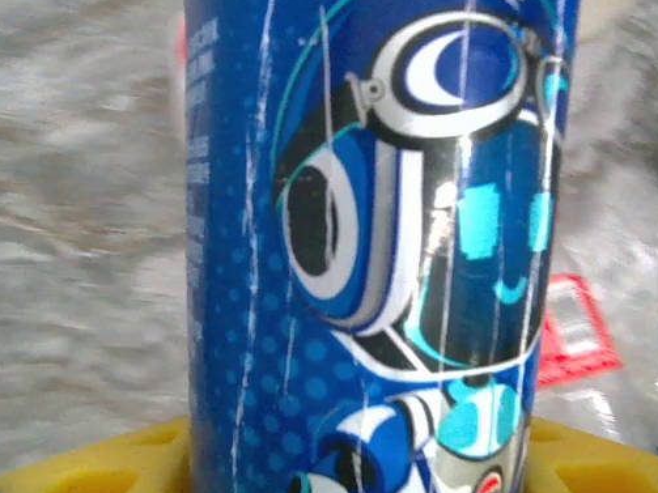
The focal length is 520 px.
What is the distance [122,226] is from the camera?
278 mm

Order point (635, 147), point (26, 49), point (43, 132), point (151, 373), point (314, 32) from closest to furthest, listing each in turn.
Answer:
point (314, 32) → point (151, 373) → point (43, 132) → point (26, 49) → point (635, 147)

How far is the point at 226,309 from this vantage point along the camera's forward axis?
53 mm

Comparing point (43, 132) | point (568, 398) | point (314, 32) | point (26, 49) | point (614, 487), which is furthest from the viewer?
point (26, 49)

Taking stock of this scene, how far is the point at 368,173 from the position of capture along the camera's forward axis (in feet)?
0.154

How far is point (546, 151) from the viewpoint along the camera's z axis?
0.051m

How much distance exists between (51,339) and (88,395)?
0.034 meters

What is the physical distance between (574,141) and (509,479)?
1.110 feet

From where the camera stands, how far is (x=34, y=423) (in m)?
0.236

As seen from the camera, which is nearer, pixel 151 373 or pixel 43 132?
pixel 151 373

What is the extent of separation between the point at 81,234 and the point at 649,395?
1.023 feet

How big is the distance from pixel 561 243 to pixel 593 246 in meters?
0.021

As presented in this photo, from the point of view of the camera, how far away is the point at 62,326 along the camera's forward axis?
254 millimetres

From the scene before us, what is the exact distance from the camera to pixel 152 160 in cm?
29.6

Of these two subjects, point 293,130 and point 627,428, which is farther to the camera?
point 627,428

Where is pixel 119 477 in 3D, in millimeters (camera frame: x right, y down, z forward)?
(-29, 32, 70)

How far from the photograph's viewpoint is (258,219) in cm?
5.0

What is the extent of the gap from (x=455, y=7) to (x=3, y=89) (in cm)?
33.3

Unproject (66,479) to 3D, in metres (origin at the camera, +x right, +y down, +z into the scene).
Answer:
(-0.036, 0.032, 0.070)

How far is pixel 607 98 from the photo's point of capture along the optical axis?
0.364 metres

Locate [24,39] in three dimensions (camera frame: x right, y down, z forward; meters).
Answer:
(-0.188, -0.128, 0.316)

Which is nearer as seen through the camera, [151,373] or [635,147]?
[151,373]
